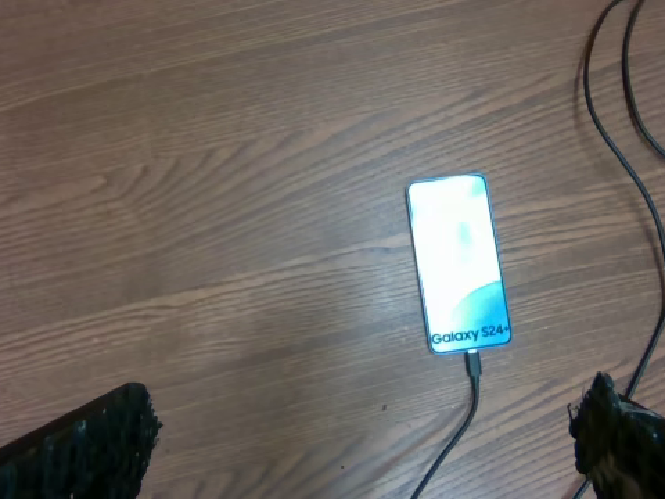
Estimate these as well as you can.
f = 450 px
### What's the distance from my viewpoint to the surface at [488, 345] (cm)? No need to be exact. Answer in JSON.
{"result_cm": 39}

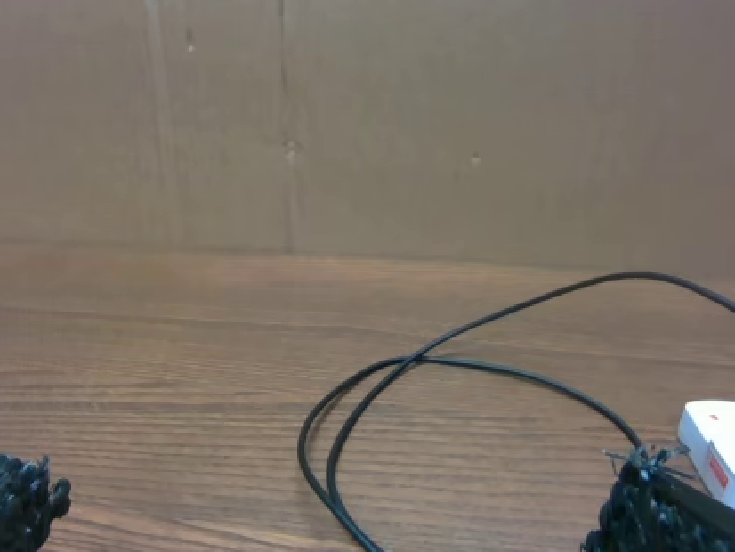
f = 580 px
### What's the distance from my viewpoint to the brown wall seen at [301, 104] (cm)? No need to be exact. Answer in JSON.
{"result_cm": 59}

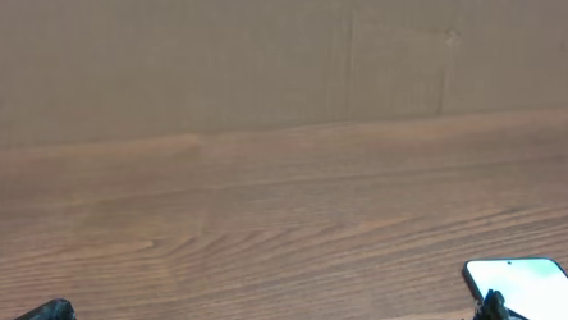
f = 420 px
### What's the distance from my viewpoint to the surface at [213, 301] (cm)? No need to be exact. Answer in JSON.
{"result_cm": 32}

